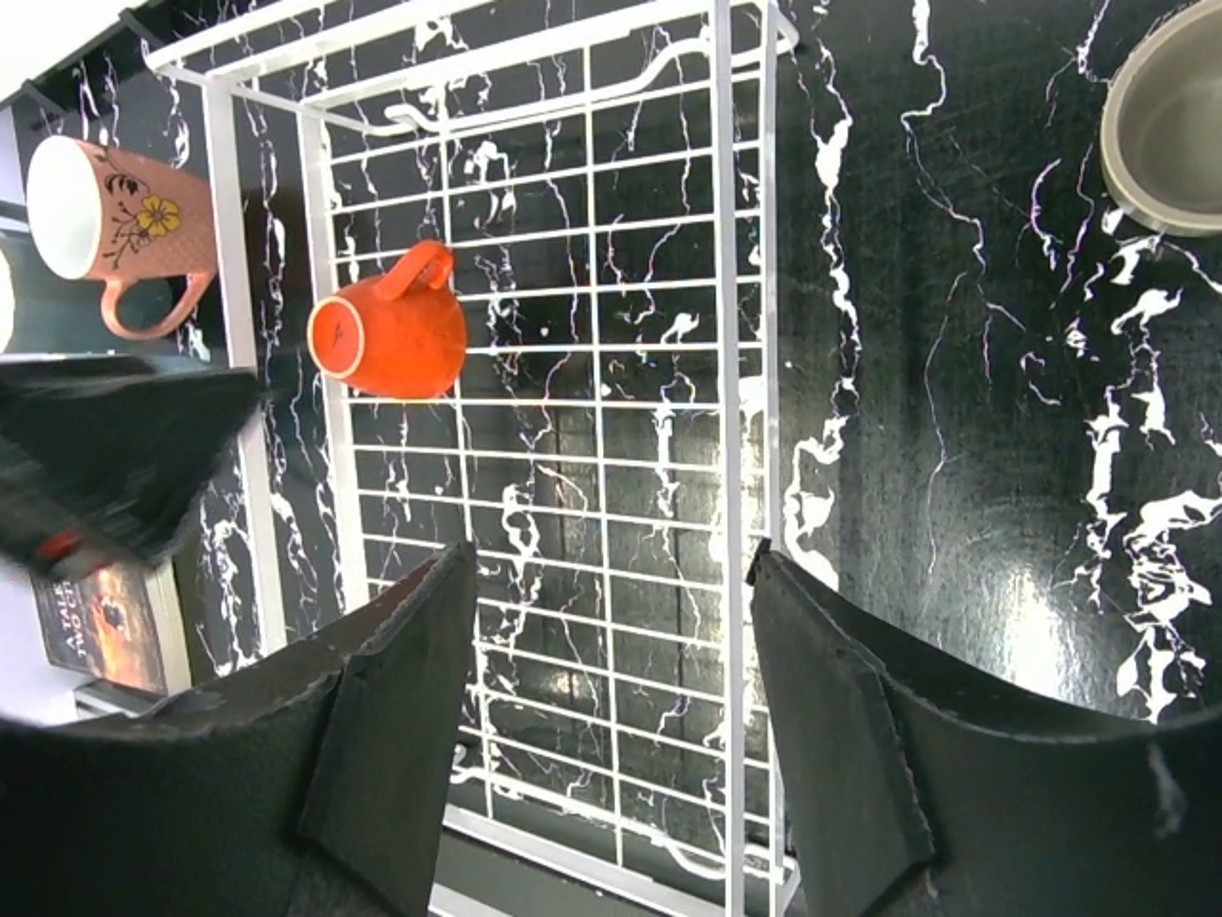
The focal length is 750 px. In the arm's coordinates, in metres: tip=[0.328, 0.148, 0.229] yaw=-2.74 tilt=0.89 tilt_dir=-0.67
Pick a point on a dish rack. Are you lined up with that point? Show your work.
Dish rack: at (350, 125)
Going straight down, the gripper lands at: (862, 460)
Gap right in the picture ≈ -0.289 m
Gap up in the picture ≈ 0.187 m
Picture right, in the arm's axes = (cos(yaw), sin(yaw)) = (cos(-2.74), sin(-2.74)) = (-0.920, -0.391)
Picture up, in the arm's axes = (-sin(yaw), cos(yaw)) = (0.391, -0.920)
Move = gap right × picture right + gap up × picture up = -0.289 × (-0.920, -0.391) + 0.187 × (0.391, -0.920) = (0.339, -0.059) m
Goal = tip + move = (0.328, 0.148) + (0.339, -0.059) = (0.667, 0.089) m
Distance to move = √(0.339² + (-0.059)²) = 0.344 m
Lined up (within 0.02 m)? 0.344 ≥ 0.02, so no
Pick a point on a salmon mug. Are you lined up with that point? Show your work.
Salmon mug: at (121, 218)
Going straight down, the gripper lands at: (862, 460)
Gap right in the picture ≈ -0.400 m
Gap up in the picture ≈ 0.134 m
Picture right, in the arm's axes = (cos(yaw), sin(yaw)) = (cos(-2.74), sin(-2.74)) = (-0.920, -0.391)
Picture up, in the arm's axes = (-sin(yaw), cos(yaw)) = (0.391, -0.920)
Move = gap right × picture right + gap up × picture up = -0.400 × (-0.920, -0.391) + 0.134 × (0.391, -0.920) = (0.420, 0.033) m
Goal = tip + move = (0.328, 0.148) + (0.420, 0.033) = (0.748, 0.181) m
Distance to move = √(0.420² + 0.033²) = 0.421 m
Lined up (within 0.02 m)? 0.421 ≥ 0.02, so no
